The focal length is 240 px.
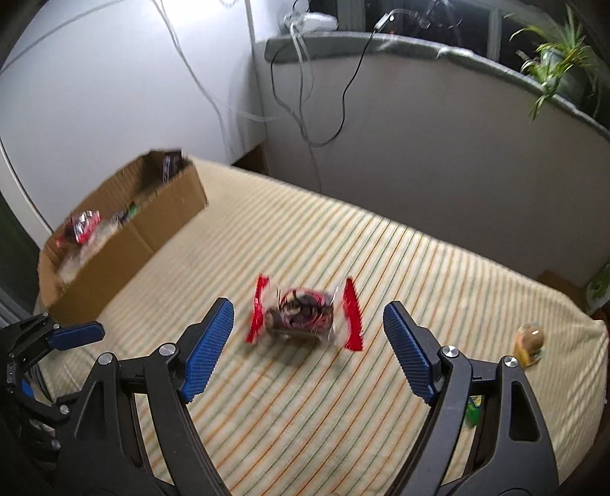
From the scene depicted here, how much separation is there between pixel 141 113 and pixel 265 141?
1.359 ft

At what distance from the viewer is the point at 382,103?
1.405 feet

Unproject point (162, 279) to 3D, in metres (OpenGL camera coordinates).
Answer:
(-0.152, -0.040, -0.213)

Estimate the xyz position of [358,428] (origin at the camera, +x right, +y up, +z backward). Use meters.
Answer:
(0.035, -0.128, -0.121)

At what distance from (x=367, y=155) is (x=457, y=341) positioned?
49.3cm

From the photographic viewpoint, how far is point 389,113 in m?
0.437

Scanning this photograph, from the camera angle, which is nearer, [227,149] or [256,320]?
[256,320]

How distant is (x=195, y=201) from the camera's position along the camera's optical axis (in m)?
0.264

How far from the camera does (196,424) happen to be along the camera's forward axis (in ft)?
0.402

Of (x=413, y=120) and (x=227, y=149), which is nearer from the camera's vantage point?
(x=413, y=120)

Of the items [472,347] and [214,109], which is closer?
[472,347]

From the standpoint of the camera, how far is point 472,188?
438 mm

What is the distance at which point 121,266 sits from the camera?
7.66 inches

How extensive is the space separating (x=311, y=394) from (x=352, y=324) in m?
0.060

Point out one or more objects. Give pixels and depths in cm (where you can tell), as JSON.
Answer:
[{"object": "green wrapper", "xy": [475, 414]}, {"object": "tan sweet", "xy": [529, 340]}, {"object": "red packet", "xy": [305, 315], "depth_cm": 15.5}]

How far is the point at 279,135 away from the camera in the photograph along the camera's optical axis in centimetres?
63.9

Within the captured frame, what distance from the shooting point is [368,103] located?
1.462ft

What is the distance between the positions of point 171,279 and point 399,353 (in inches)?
8.65
